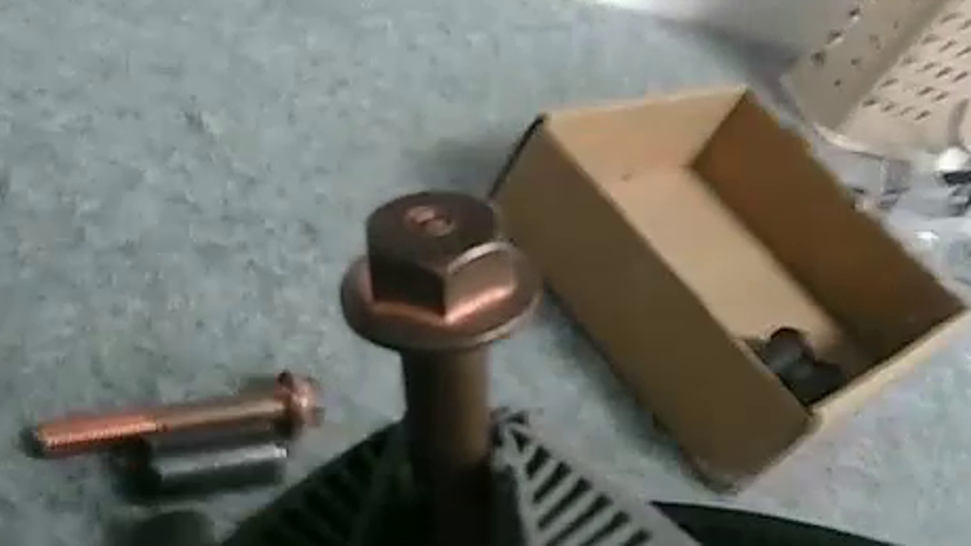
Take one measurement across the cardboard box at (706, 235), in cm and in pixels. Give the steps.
Actual size ≈ 15.0 cm
Endpoints: (602, 108), (849, 410)
Size in pixels = √((849 − 602)² + (410 − 108)²) = 390 px
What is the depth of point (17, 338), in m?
0.257
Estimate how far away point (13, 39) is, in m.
0.335
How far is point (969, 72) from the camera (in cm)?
55.8
